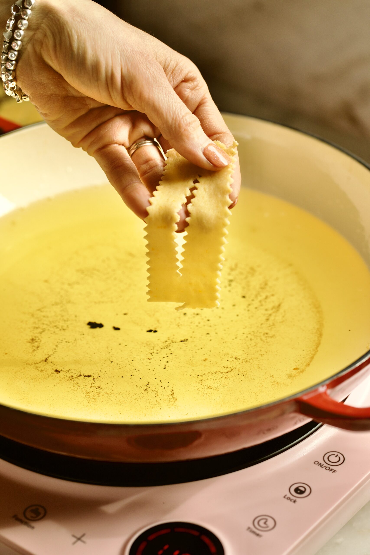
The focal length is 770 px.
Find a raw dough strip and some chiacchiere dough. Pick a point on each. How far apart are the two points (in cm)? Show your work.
Raw dough strip: at (207, 236), depth ≈ 42.2 cm
Chiacchiere dough: at (197, 237), depth ≈ 42.3 cm
Difference in the image plane ≈ 0.6 cm
Depth difference = 42.3 - 42.2 = 0.1 cm
Distance = √(difference in the image plane² + depth difference²) = √(0.6² + 0.1²) = 0.6 cm
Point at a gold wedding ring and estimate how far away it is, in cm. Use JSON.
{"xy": [146, 144], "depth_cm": 50.8}
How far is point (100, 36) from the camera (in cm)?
44.9
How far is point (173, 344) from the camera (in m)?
0.456
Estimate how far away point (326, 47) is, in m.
0.538
